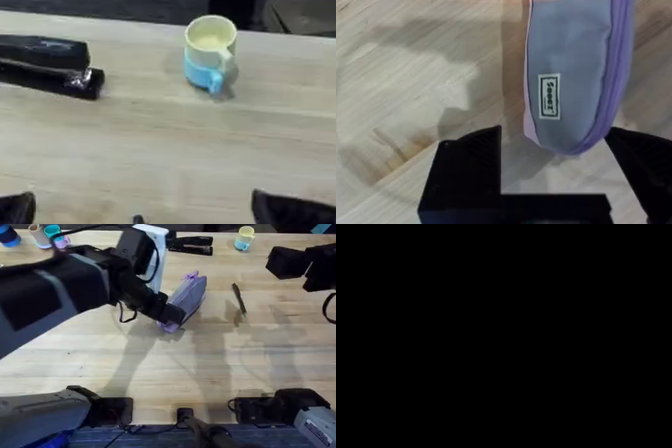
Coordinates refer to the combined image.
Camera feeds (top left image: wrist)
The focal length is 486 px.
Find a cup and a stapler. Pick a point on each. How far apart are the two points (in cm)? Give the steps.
Cup: at (211, 53), depth ~ 51.5 cm
Stapler: at (28, 65), depth ~ 55.8 cm
Difference in the image plane ~ 20.4 cm
Depth difference = 55.8 - 51.5 = 4.3 cm
Straight-line distance = sqrt(difference in the image plane**2 + depth difference**2) = sqrt(20.4**2 + 4.3**2) = 20.8 cm
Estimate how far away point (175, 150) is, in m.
0.527
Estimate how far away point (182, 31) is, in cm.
63.0
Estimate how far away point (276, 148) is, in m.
0.528
